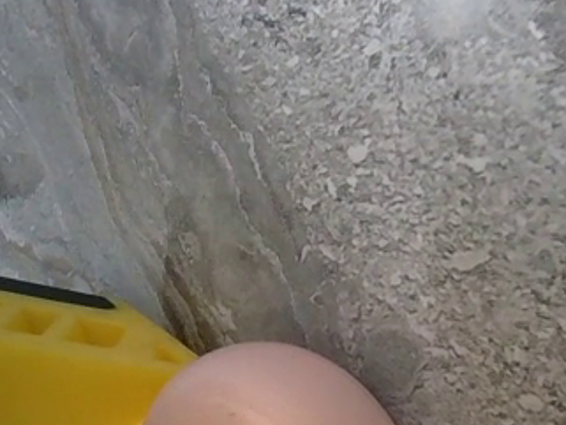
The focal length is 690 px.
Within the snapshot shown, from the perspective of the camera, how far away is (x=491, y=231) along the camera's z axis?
0.284ft

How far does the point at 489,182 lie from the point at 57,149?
0.378 feet

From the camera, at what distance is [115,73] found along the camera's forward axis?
0.14m

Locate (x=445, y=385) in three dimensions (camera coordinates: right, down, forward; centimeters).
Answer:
(2.3, 2.5, 9.7)

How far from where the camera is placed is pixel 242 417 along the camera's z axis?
0.341ft

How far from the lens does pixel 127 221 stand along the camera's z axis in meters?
0.15

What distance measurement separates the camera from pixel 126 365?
0.13m

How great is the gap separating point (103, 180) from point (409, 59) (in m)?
0.09

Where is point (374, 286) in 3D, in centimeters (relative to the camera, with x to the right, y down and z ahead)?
(1.4, 1.1, 10.3)

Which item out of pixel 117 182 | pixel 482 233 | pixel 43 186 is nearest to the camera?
pixel 482 233

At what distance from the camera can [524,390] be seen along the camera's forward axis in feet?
0.29

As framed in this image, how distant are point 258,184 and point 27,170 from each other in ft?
0.29

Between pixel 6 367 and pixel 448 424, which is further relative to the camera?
pixel 6 367

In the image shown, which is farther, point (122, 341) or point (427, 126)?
point (122, 341)

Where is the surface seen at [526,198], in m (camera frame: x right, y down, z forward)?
(0.030, -0.002, 0.082)

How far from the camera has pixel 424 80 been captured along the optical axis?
0.09 meters

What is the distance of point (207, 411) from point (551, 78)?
7.1cm

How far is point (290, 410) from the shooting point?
10.1 centimetres

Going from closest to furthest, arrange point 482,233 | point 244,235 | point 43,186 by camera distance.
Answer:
1. point 482,233
2. point 244,235
3. point 43,186

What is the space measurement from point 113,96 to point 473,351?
0.09 meters

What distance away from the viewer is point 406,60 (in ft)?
0.30

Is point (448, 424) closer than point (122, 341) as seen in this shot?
Yes

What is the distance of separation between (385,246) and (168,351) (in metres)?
0.06
